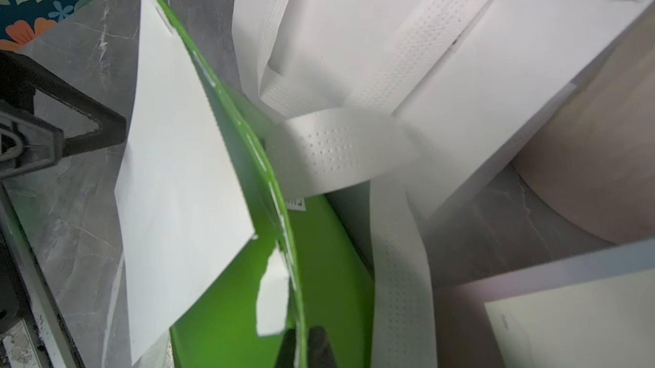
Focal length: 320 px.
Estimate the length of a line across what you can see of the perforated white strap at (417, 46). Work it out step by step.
Actual size ~ 2.5 cm
Edges: (397, 30), (436, 62)
Size in pixels = sqrt((436 - 397)**2 + (62 - 30)**2) = 50 px
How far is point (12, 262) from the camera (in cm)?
33.7
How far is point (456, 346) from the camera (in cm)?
15.9
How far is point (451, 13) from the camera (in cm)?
14.4
